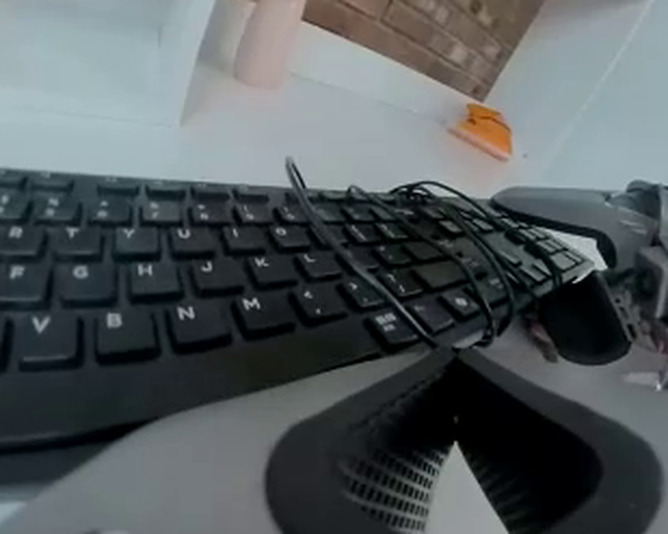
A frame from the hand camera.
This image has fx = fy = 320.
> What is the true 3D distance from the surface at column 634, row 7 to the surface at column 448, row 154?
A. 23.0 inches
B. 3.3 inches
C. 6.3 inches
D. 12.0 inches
A
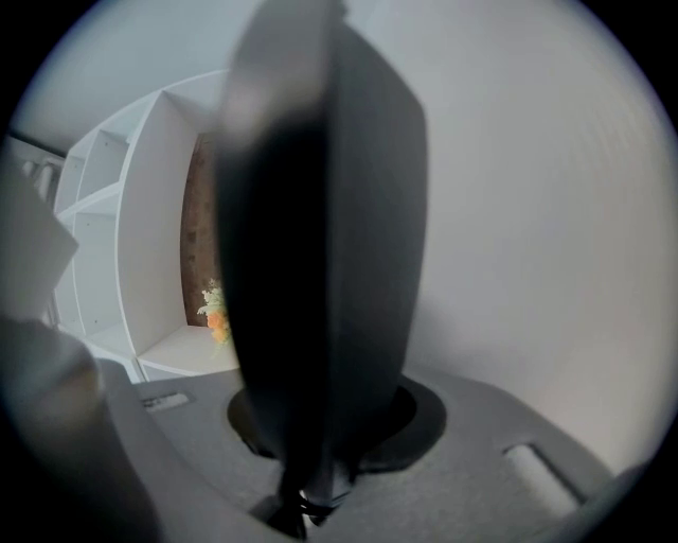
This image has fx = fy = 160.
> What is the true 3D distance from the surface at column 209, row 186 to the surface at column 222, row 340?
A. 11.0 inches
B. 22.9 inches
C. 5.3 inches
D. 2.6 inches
B
